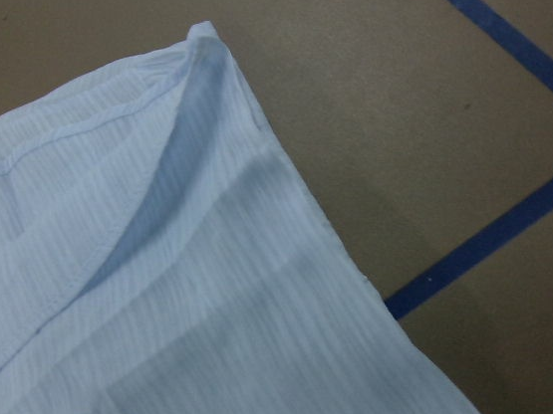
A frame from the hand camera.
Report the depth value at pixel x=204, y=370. The camera is 20.8 cm from pixel x=204, y=370.
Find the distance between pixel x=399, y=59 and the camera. Close to 22.2 cm.
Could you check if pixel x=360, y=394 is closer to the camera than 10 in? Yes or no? yes
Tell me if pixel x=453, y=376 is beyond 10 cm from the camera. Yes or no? yes
